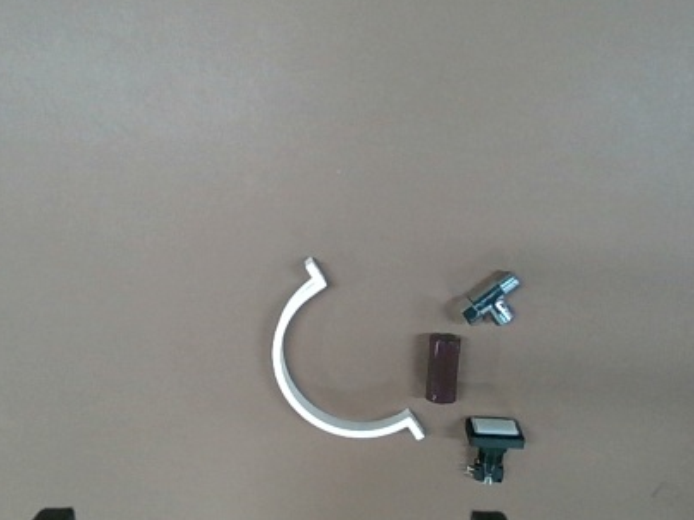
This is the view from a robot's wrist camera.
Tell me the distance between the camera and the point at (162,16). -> 58.7 cm
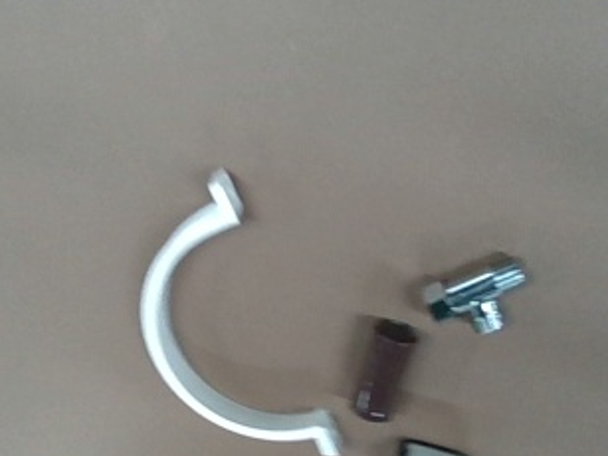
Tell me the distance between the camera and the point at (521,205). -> 45.8 cm
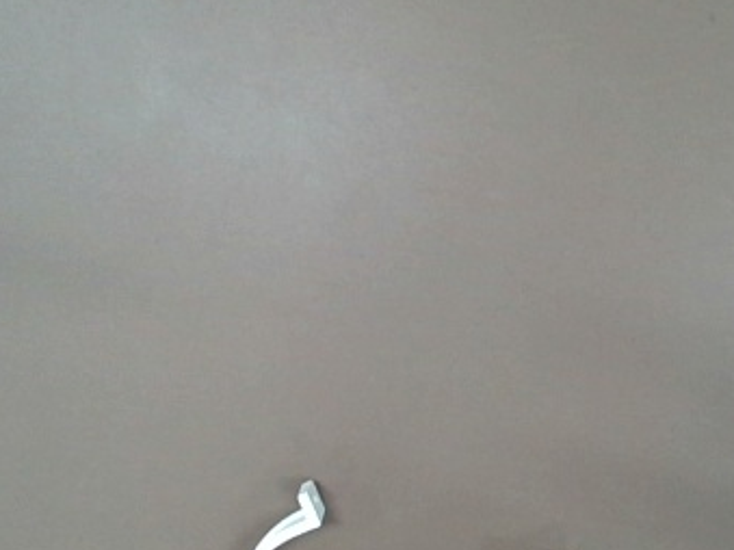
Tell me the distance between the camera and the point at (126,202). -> 58.8 cm
